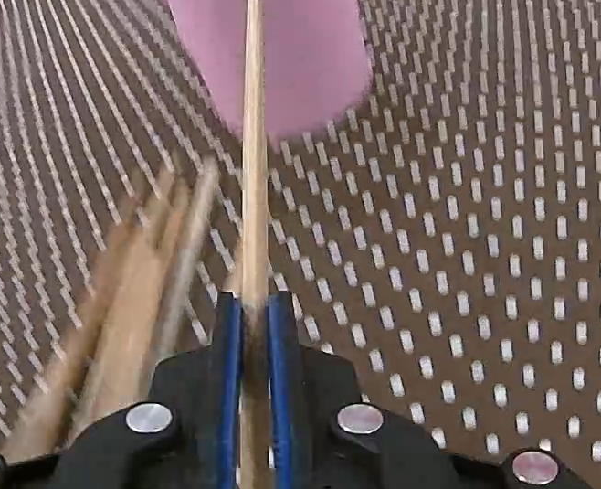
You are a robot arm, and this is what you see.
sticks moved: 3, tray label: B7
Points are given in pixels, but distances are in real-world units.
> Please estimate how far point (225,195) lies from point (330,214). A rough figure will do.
49 mm
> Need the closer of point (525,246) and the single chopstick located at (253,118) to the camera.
the single chopstick located at (253,118)
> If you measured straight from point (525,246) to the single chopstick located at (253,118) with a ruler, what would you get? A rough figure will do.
107 mm
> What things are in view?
Wooden sticks, a pink object, a gripper, a patterned surface
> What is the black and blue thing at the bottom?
It is a gripper with black jaws and blue pads.
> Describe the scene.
A black gripper with blue pads holds a thin wooden stick upright in the frame. More wooden sticks lie to the left, and a pink object sits at the top. The surface beneath is brown with rows of pale dashes.
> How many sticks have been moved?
3 sticks
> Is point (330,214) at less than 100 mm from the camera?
no
